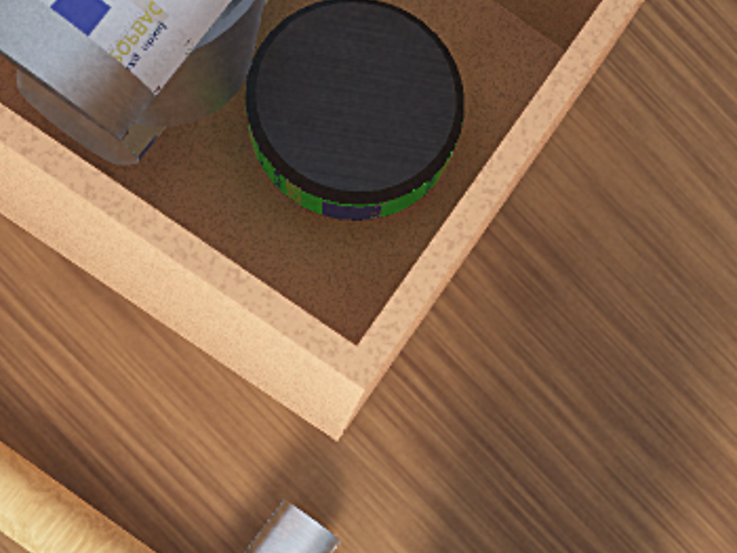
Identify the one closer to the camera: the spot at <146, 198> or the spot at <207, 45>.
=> Should be the spot at <207, 45>.
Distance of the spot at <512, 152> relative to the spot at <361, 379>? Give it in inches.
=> Approximately 2.5 inches.
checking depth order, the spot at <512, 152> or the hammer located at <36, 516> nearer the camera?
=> That's the spot at <512, 152>.
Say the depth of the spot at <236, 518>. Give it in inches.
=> I'd say 18.7 inches.
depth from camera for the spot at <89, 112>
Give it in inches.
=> About 12.2 inches from the camera.
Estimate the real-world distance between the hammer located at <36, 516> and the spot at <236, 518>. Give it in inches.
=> ~2.9 inches
